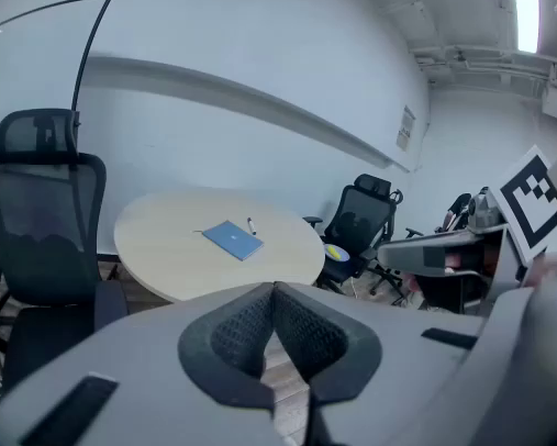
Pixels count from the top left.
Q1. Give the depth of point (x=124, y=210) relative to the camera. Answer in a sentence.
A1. The camera is 584 mm from point (x=124, y=210).

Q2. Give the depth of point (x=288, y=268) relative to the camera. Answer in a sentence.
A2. It's about 611 mm away.

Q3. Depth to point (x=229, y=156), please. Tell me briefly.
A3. About 1133 mm from the camera.

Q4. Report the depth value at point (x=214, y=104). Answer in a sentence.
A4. That's 904 mm.

